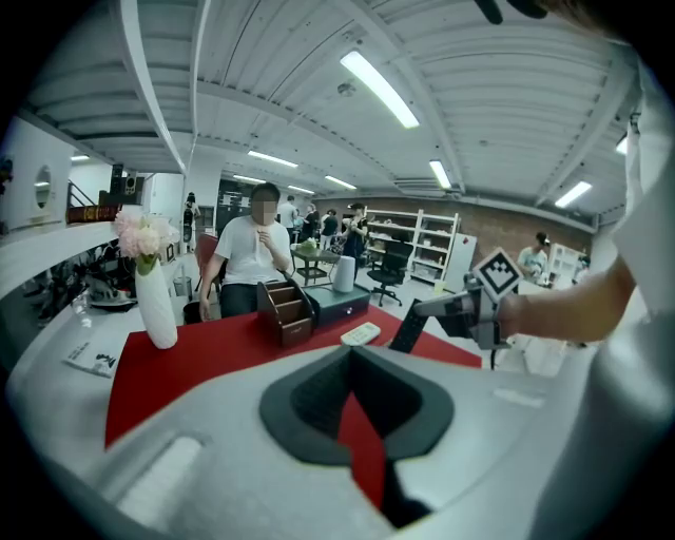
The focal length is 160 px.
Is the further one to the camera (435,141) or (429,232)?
(429,232)

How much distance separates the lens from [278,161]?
3.115 meters

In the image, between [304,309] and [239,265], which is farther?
[239,265]

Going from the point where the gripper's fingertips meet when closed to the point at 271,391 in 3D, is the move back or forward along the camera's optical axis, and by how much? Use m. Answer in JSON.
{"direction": "back", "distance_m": 0.057}

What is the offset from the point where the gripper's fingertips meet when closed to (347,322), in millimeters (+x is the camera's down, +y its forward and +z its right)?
(127, 400, -1)

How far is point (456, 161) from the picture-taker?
2.222 m

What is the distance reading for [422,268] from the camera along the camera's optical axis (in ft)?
13.608

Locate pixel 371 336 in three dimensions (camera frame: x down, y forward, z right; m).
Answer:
(0.195, 0.425, 0.074)

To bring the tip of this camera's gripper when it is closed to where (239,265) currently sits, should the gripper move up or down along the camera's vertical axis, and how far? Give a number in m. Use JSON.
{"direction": "up", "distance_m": 0.071}

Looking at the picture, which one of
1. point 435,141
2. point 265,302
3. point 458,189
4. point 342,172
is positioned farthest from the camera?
point 342,172

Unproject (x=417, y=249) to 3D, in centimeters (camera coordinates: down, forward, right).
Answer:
(-52.5, 431.8, 204.5)

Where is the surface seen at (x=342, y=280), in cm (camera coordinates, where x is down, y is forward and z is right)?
(4.4, 57.3, -1.2)

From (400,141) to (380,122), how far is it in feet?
2.038

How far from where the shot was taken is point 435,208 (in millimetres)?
4175

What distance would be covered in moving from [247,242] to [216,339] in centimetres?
88.3

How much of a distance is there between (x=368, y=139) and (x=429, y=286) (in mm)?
3737

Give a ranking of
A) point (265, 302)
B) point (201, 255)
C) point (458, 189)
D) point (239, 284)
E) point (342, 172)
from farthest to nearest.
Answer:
point (342, 172) → point (458, 189) → point (201, 255) → point (239, 284) → point (265, 302)

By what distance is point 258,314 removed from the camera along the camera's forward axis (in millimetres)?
434

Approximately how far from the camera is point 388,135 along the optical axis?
230.3 centimetres

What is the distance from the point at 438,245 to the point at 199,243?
4.905 m

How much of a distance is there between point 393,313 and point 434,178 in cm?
365.5

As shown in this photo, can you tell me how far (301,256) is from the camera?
1996mm

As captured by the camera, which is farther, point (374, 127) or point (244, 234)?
point (374, 127)

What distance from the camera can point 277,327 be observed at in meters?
0.342

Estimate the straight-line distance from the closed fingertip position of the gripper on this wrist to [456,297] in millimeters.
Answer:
221

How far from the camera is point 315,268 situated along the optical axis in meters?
2.508

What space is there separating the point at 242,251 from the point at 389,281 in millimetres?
1982
